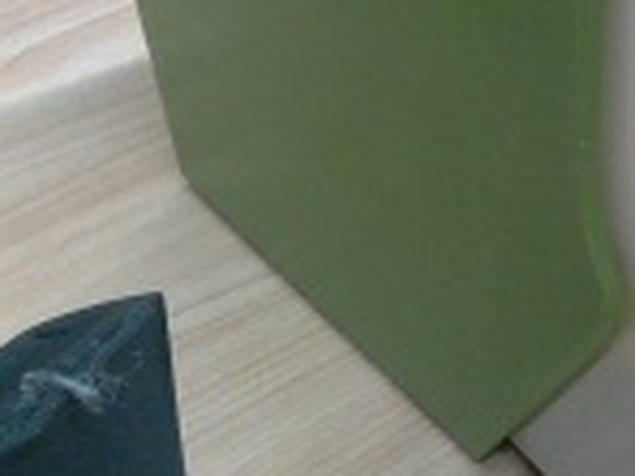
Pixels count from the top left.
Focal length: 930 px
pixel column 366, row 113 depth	15.7 cm
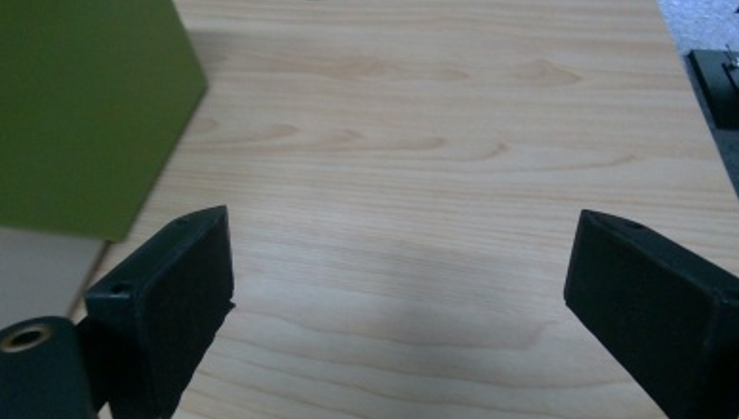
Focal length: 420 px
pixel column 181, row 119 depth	23.7 cm
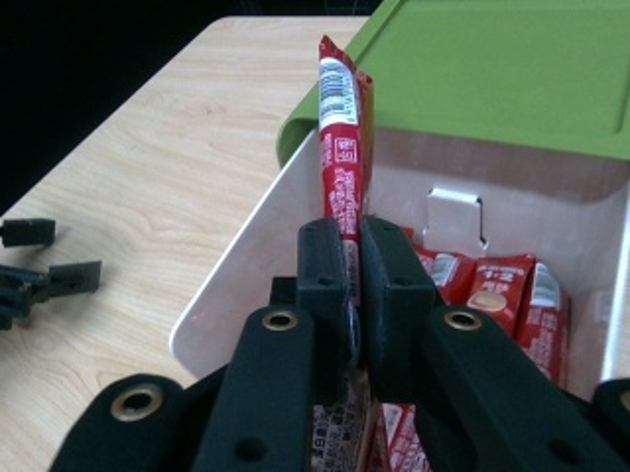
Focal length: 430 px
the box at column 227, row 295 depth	17.8 cm
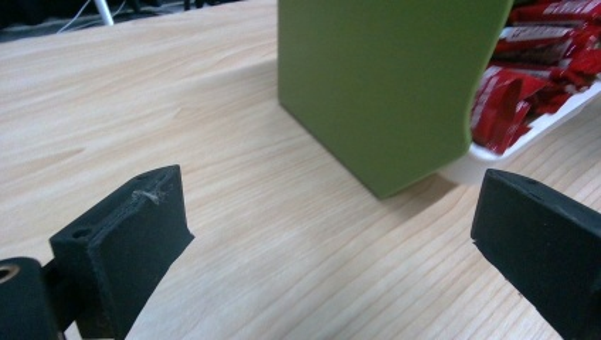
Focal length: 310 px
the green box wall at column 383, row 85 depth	14.8 cm
